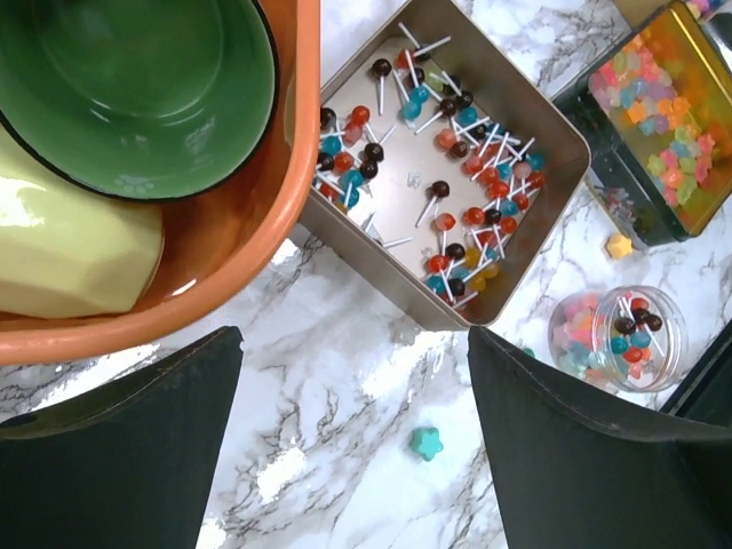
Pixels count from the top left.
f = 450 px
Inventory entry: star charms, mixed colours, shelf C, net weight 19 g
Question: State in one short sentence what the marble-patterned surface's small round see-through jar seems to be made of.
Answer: It seems to be made of clear plastic or glass.

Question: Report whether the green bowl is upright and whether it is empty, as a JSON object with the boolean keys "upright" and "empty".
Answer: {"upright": true, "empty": true}

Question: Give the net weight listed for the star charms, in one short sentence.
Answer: The star charms have a listed net weight of 19 g.

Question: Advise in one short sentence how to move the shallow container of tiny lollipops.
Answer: Hold it by its walls and keep it level so the loose lollipops don't slide or spill out.

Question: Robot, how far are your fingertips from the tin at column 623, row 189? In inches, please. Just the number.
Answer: 13.8

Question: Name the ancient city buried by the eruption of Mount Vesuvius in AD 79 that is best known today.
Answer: Pompeii

